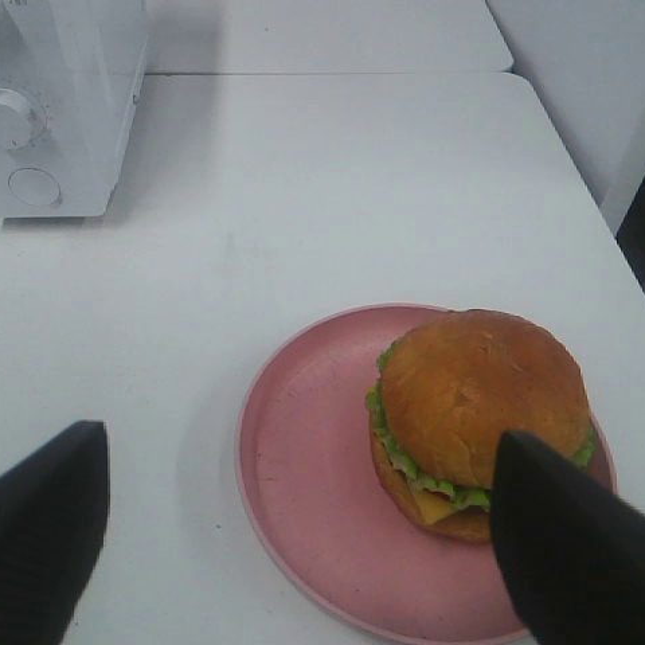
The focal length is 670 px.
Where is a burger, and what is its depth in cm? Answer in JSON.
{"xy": [481, 415], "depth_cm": 31.0}
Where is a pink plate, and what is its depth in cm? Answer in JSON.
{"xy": [308, 484], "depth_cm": 38.0}
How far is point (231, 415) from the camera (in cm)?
41.7
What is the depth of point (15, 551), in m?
0.080
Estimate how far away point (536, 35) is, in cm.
70.1
